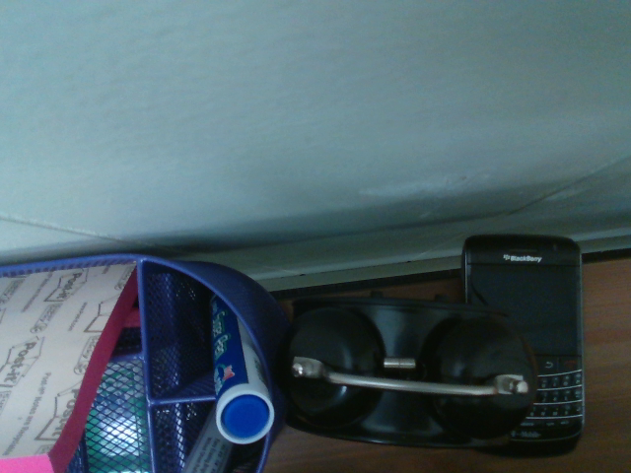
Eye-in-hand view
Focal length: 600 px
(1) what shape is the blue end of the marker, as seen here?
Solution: round, like a disc
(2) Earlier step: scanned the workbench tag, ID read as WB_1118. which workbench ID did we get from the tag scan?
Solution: The tag scan gave workbench ID WB_1118.
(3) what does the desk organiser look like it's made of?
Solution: It looks like painted metal mesh.
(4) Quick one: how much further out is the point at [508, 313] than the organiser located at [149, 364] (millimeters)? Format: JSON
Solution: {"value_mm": 81}
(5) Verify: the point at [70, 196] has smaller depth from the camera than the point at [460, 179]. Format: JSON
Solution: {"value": true}
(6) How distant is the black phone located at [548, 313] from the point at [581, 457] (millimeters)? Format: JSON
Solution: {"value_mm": 76}
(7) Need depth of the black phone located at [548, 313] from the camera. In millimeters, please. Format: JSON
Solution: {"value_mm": 293}
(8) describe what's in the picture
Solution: A blue-purple organiser with sticky notes and a marker sits next to a black item with two round parts and a BlackBerry phone, all on a brown wood-look surface against a pale wall.
